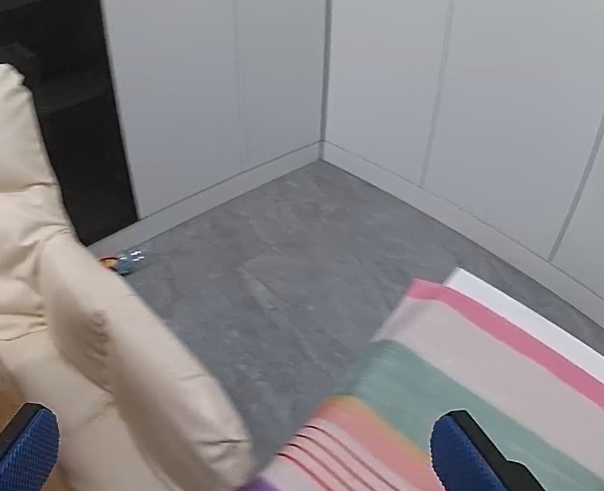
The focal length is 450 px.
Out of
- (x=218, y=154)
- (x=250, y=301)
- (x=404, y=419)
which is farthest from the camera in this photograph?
(x=218, y=154)

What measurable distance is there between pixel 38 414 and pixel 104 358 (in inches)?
12.27

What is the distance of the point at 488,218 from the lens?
1.263 metres

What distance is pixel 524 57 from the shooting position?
3.155 feet

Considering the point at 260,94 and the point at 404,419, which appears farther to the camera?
the point at 260,94

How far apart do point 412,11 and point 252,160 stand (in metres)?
0.684

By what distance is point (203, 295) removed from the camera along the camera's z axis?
110.2 cm

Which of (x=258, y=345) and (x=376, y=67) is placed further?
(x=376, y=67)

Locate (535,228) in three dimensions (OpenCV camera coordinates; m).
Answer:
(0.665, -0.058, 1.150)

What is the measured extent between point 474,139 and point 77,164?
105.2cm

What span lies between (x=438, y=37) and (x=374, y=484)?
1.150 metres

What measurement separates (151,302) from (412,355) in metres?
0.808

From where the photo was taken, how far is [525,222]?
1.169m

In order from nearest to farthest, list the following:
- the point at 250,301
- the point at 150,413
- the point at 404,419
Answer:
the point at 150,413
the point at 404,419
the point at 250,301

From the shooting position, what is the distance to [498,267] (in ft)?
4.105

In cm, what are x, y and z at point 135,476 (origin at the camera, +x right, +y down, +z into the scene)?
(-14.8, 21.1, 35.0)

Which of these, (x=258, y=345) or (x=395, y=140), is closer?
(x=258, y=345)

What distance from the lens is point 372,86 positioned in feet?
4.459

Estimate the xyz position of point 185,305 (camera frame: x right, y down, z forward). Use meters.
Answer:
(-0.283, 0.147, 1.069)

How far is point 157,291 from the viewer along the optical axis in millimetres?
1102

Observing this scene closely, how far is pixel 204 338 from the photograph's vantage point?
3.267 ft

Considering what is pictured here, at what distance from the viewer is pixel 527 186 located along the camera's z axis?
1.121 metres

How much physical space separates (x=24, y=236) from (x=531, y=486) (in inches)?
20.06
